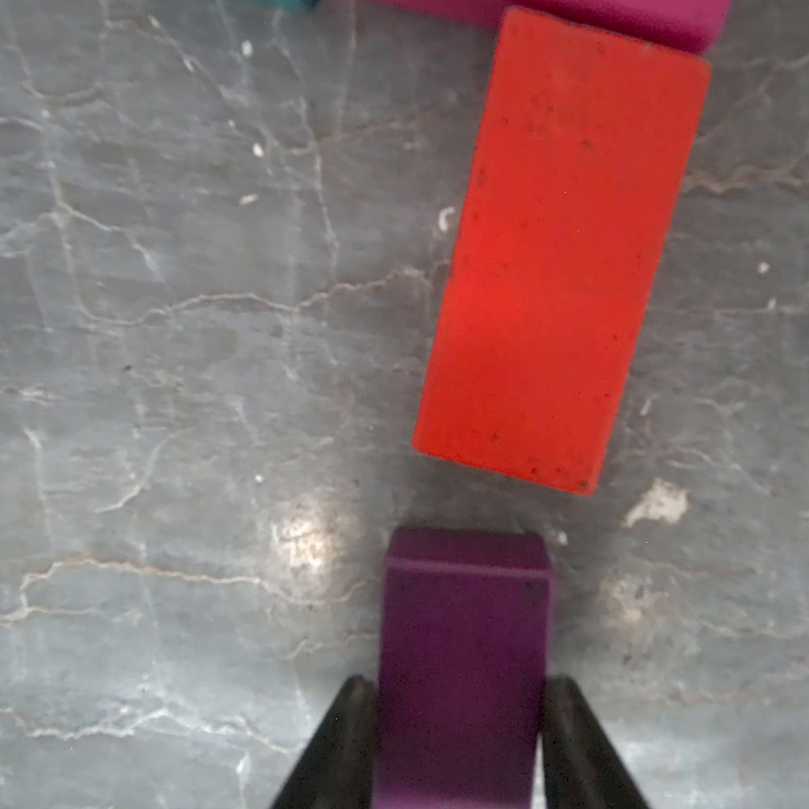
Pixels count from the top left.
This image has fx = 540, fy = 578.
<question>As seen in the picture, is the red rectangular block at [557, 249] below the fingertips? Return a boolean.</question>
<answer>False.</answer>
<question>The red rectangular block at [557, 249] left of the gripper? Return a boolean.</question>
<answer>False</answer>
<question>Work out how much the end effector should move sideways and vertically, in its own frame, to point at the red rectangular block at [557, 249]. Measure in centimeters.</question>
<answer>Right: 1.2 cm and up: 7.0 cm.</answer>
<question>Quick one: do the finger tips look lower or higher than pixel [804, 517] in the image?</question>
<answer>Lower.</answer>
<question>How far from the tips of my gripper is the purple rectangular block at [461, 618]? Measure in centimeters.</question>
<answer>1.9 cm.</answer>
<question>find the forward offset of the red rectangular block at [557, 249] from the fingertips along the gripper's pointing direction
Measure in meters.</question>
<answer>0.016 m.</answer>
